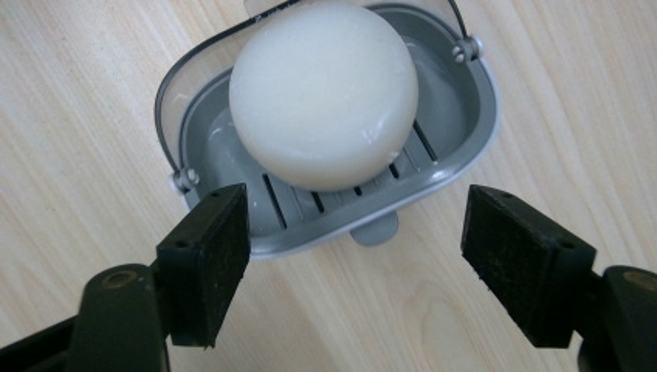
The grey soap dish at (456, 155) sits 0.152 meters from the camera.
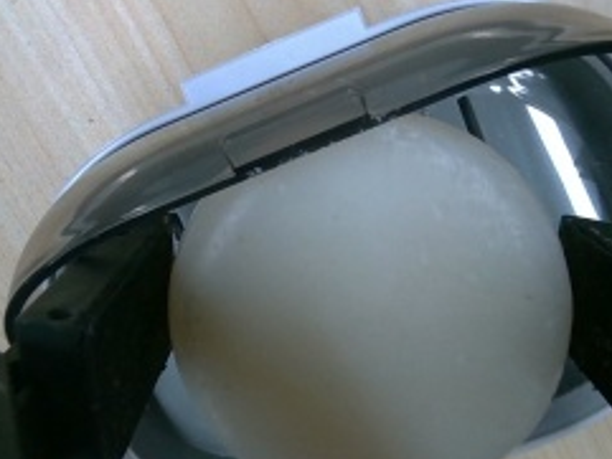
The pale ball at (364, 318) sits 0.078 meters from the camera.
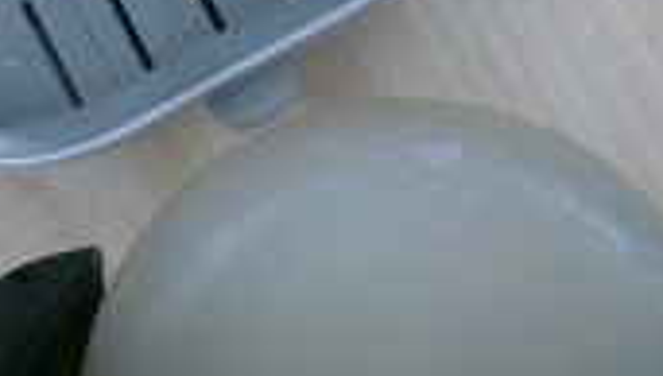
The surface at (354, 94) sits 0.219 meters from the camera.
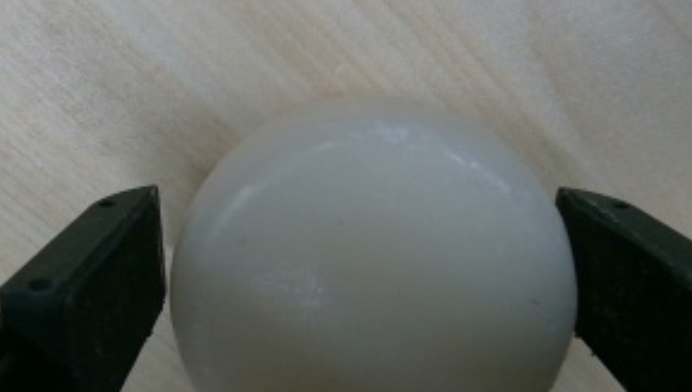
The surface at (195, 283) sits 0.077 meters from the camera.
